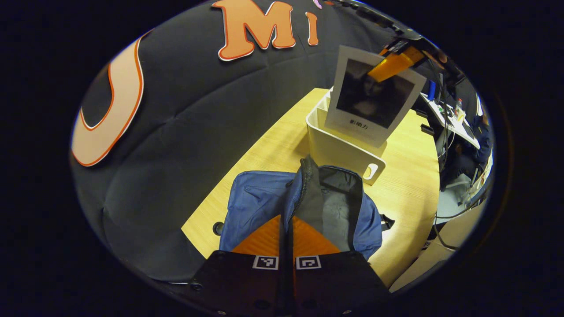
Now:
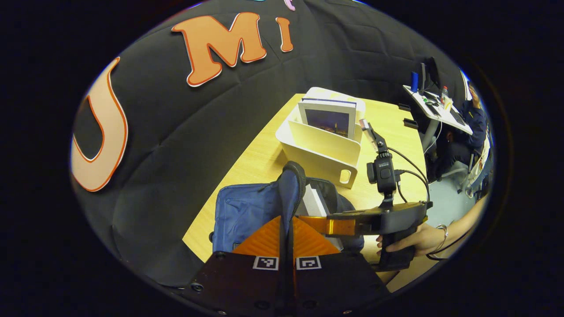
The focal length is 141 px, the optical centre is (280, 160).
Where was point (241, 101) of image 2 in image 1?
[266, 85]
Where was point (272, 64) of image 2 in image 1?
[298, 55]
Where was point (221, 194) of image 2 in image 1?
[239, 180]
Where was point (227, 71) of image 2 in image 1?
[258, 52]
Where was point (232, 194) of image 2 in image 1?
[253, 181]
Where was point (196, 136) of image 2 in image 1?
[215, 114]
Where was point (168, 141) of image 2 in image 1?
[184, 114]
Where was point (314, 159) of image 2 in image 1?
[345, 148]
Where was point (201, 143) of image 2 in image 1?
[219, 122]
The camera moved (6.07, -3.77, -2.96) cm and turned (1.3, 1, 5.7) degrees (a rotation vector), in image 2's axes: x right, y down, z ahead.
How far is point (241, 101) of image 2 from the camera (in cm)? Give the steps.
Same point in image 1: (266, 85)
Lens distortion: too large to triangulate
Depth by eye ≈ 48.1 cm
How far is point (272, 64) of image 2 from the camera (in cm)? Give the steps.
Same point in image 1: (298, 55)
Lens distortion: too large to triangulate
Depth by eye ≈ 52.0 cm
